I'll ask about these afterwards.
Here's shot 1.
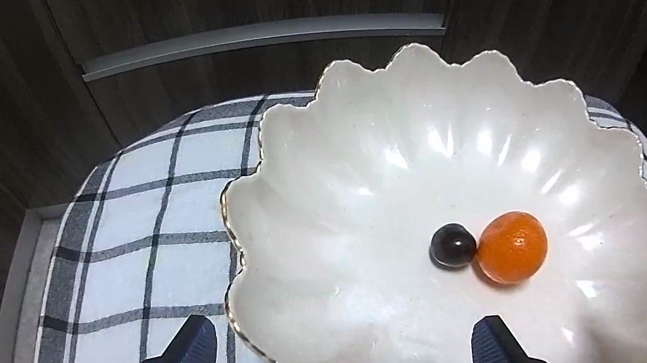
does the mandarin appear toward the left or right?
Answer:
right
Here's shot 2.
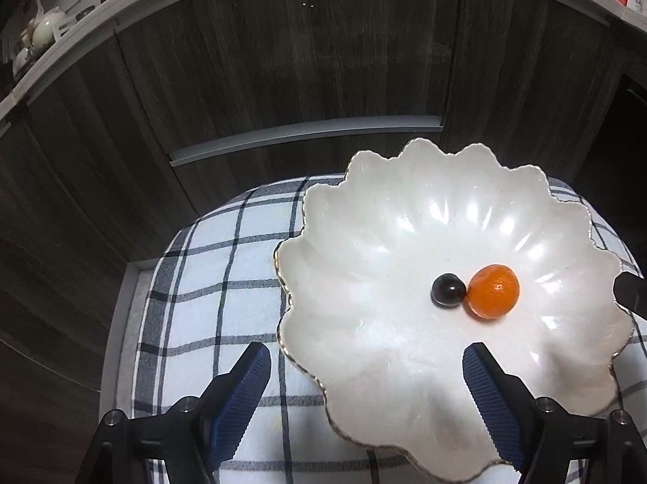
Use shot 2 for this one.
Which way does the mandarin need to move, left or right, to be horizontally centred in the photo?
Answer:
left
